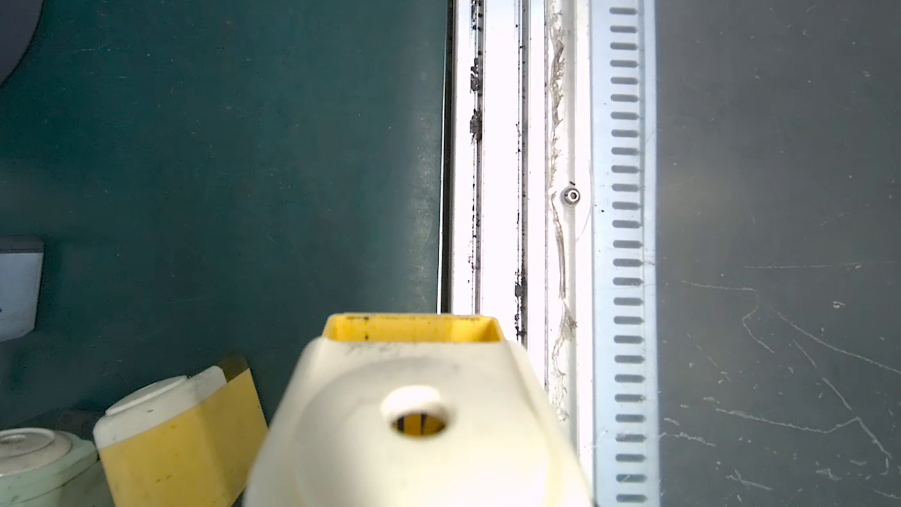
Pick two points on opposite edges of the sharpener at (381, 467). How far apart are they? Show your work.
Real size ≈ 4.7 cm
Opposite edges: (253, 467), (581, 467)
Size in pixels = 581 - 253 = 328 px
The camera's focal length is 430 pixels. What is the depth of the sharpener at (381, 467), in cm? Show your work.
Distance = focal length · real size / size in pixels = 430 · 4.7 / 328 = 6.2 cm
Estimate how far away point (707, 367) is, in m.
0.264
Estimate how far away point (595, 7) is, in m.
0.284
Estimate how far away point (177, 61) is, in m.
0.286
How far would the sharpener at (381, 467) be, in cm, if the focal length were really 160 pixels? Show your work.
Distance = focal length · real size / size in pixels = 160 · 4.7 / 328 = 2.3 cm
